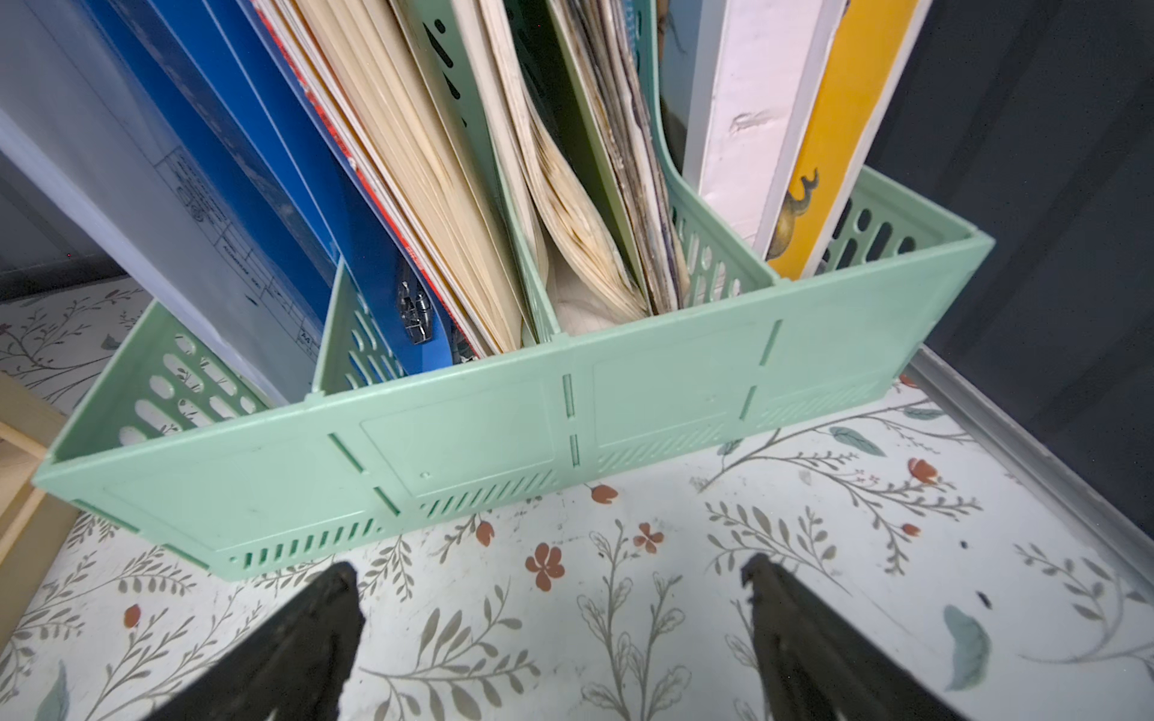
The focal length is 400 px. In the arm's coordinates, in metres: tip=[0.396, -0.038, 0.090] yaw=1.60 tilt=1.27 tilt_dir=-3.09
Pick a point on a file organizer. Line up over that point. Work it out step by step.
File organizer: at (270, 489)
Spot straight below the gripper: (580, 668)
Offset right in the image ≈ -0.111 m
Offset up in the image ≈ 0.042 m
Image right, in the arm's axes = (cos(yaw), sin(yaw)) = (cos(1.60), sin(1.60)) = (-0.029, 1.000)
Image up, in the arm's axes = (-sin(yaw), cos(yaw)) = (-1.000, -0.029)
Move = offset right · image right + offset up · image up = -0.111 · (-0.029, 1.000) + 0.042 · (-1.000, -0.029) = (-0.039, -0.112) m
Target = tip + move = (0.396, -0.038) + (-0.039, -0.112) = (0.357, -0.150) m
Distance to move = √((-0.039)² + (-0.112)²) = 0.119 m
Lined up before moving (within 0.02 m)? 0.119 ≥ 0.02, so no
